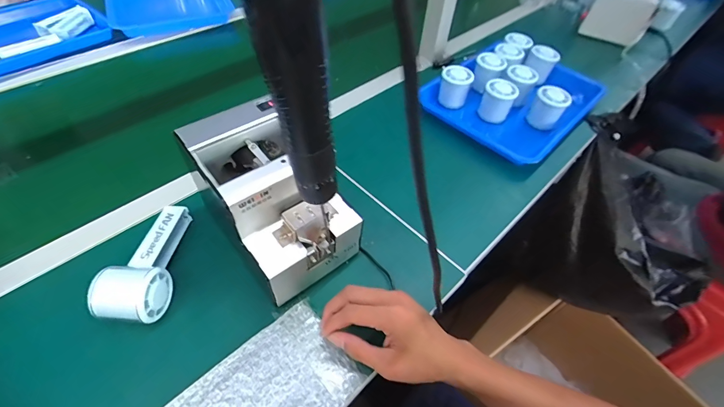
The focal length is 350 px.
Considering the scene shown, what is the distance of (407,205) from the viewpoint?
2.015ft

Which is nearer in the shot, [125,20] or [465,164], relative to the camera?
[465,164]

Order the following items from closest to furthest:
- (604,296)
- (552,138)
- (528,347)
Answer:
1. (552,138)
2. (604,296)
3. (528,347)

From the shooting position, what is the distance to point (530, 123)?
2.110 ft

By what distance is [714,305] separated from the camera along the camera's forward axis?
772mm

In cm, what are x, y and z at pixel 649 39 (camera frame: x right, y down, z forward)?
(72.1, -41.1, 86.9)

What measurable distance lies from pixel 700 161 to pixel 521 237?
73.2cm

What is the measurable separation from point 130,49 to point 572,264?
1041 millimetres

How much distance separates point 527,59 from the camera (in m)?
0.690

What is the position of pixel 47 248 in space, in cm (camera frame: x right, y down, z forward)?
(-41.1, 5.9, 45.4)

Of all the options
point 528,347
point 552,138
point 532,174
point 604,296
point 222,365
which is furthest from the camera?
point 528,347

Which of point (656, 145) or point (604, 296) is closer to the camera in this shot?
point (604, 296)

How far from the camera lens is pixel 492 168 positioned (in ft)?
1.908

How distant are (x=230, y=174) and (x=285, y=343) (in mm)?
209

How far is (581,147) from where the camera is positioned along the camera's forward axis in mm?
666

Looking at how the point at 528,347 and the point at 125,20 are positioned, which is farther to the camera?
the point at 528,347

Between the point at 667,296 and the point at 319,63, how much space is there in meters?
0.861

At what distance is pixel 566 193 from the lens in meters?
0.695

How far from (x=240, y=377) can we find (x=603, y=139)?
708 mm

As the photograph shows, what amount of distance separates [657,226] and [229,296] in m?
0.905

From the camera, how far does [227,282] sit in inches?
16.95

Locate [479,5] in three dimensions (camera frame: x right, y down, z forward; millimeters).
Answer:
(559, -947, 1657)

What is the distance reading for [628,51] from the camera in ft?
2.778
